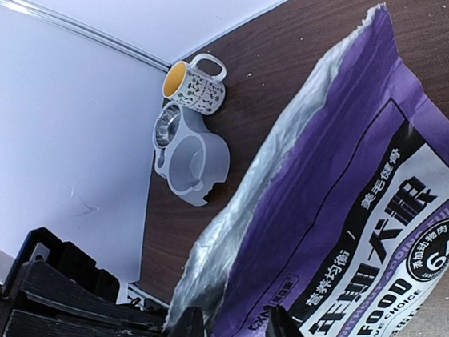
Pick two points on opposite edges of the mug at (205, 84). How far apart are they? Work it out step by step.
Actual span ≈ 13.5 cm
Edge pixels: (171, 68), (225, 94)
Apparent span = √((225 - 171)² + (94 - 68)²) = 60 px
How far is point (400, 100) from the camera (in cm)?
10.0
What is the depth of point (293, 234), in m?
0.099
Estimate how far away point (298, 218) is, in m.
0.097
